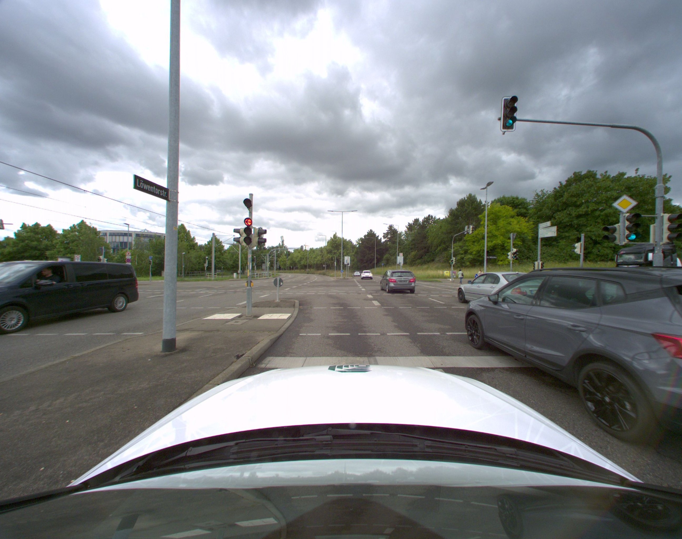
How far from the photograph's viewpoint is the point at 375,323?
7.10m

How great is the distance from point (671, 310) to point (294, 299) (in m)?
12.3

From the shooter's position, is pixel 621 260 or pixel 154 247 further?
pixel 154 247

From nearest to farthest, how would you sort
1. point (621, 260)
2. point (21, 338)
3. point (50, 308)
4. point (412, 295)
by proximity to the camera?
1. point (21, 338)
2. point (50, 308)
3. point (412, 295)
4. point (621, 260)

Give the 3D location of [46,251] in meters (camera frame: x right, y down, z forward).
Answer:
(-62.32, -3.46, 53.23)

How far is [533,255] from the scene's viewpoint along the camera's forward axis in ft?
147

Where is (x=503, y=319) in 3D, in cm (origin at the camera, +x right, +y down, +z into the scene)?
(243, 78, 393)

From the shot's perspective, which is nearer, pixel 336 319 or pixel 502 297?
pixel 502 297

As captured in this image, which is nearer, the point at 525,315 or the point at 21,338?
the point at 525,315

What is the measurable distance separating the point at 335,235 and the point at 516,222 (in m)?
37.3

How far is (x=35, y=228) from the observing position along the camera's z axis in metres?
53.6

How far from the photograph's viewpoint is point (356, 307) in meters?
10.2

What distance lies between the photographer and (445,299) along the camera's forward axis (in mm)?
12474

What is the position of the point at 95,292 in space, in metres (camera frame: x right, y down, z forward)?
(-8.44, 0.80, 8.62)

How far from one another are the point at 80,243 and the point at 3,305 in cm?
5398

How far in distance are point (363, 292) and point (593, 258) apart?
152 ft

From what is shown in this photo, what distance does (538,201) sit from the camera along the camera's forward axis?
52416 millimetres

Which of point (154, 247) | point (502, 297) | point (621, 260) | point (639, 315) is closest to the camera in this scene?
point (639, 315)

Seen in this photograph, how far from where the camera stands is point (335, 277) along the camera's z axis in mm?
46663

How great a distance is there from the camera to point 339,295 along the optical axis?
48.5 ft

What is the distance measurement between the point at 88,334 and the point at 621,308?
31.8 ft

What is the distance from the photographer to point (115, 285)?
9.48 metres

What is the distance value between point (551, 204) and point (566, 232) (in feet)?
20.1
